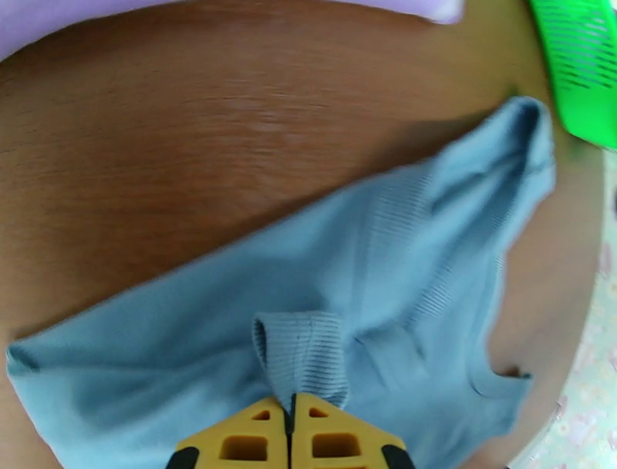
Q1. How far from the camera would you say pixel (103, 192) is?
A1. It's roughly 9.0cm from the lens.

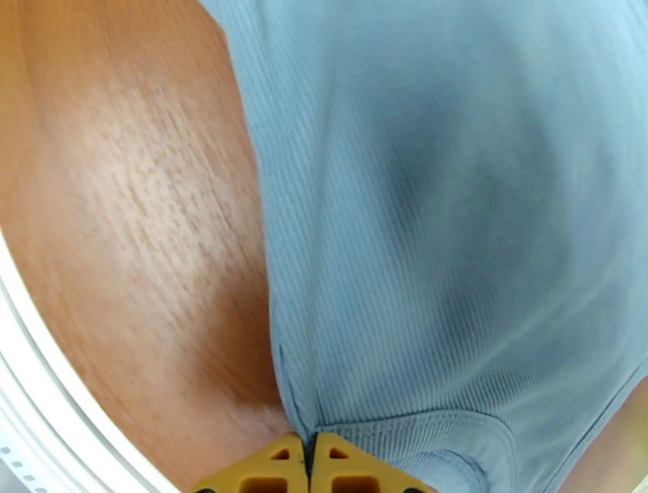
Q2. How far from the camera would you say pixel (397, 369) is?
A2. It's roughly 9.9cm from the lens.

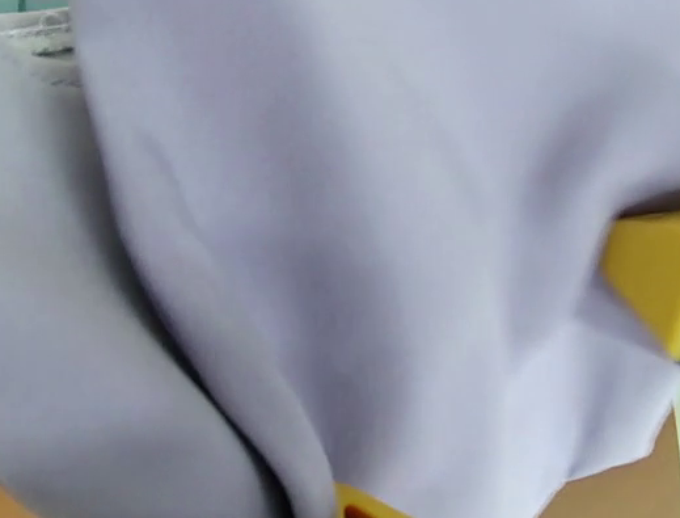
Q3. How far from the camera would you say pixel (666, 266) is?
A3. It's roughly 11.9cm from the lens.

